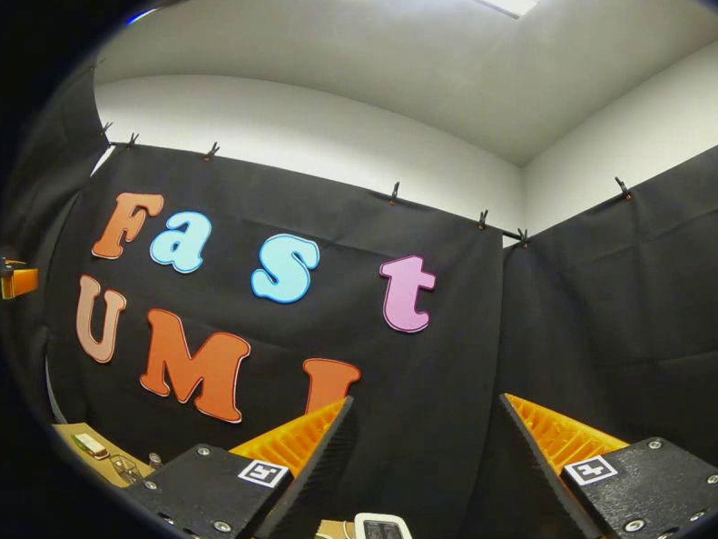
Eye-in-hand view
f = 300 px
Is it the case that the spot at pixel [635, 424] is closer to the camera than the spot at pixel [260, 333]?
Yes.
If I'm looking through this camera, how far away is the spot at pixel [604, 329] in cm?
49.6 centimeters, roughly.
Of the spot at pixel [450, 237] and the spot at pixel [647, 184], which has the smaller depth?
The nearer one is the spot at pixel [647, 184].
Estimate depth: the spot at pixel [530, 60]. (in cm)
The camera is 94.3 centimeters from the spot at pixel [530, 60].
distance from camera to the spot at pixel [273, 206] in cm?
Roughly 91.7 centimeters from the viewpoint.
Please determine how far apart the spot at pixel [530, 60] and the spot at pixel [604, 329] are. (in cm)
Straight line: 153.3 centimeters.
